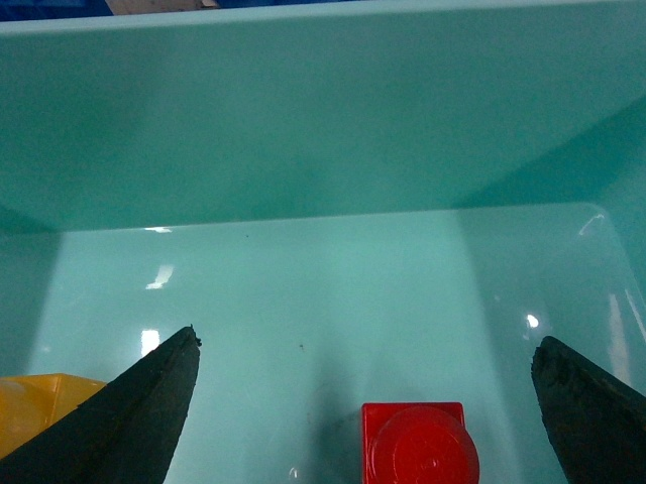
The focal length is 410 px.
[request] pointing line of jaws within 1 cm of the box @ column 304, row 151
(Y/N)
[reply] N.
[request] How far in the gripper's pointing direction does the box @ column 304, row 151 lie beyond the fingertips? In centimetres, please. Roughly is fine.
[reply] 7
[request] Compared with the jaws, is the bright red block @ column 419, row 446 on the left or the right?
[reply] right
